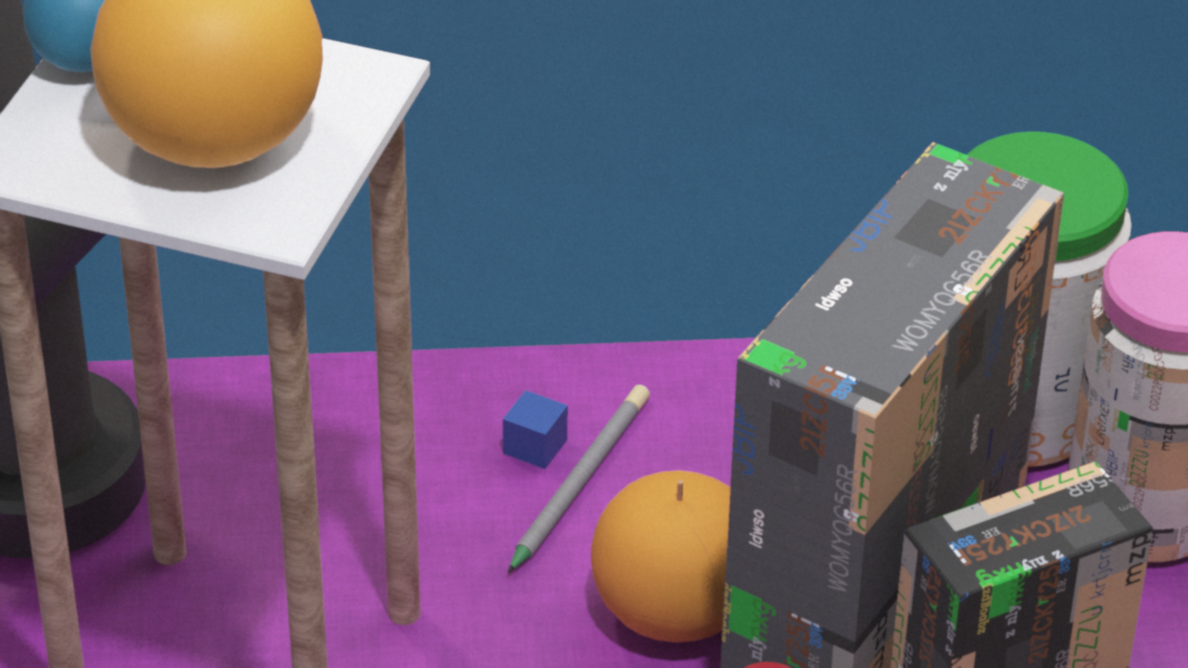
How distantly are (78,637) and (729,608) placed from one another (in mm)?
268

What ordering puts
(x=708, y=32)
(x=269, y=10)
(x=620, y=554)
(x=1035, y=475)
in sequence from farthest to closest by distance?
(x=708, y=32) > (x=1035, y=475) > (x=620, y=554) > (x=269, y=10)

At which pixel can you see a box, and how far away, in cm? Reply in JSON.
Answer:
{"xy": [884, 408], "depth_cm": 124.3}

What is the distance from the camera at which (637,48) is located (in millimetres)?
2840

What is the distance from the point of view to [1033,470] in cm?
153.0

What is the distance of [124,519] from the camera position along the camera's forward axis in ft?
4.90

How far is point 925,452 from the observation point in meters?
1.31

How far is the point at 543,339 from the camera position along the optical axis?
2.56 metres

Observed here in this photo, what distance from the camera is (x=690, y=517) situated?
1.41 m

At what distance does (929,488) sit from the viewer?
1329mm

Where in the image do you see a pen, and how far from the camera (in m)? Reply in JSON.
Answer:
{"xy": [579, 476], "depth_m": 1.512}

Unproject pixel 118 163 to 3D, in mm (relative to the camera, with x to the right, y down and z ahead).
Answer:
(-173, -62, 1220)

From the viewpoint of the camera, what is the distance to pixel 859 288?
1.29m

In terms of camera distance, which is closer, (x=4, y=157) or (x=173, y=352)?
(x=4, y=157)

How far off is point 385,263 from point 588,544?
0.745 ft

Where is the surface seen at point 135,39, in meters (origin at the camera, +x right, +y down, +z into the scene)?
(-0.160, -0.103, 1.171)

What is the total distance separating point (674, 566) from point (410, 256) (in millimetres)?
1256

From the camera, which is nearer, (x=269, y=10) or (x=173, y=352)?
(x=269, y=10)

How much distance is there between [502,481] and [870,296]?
0.29 m
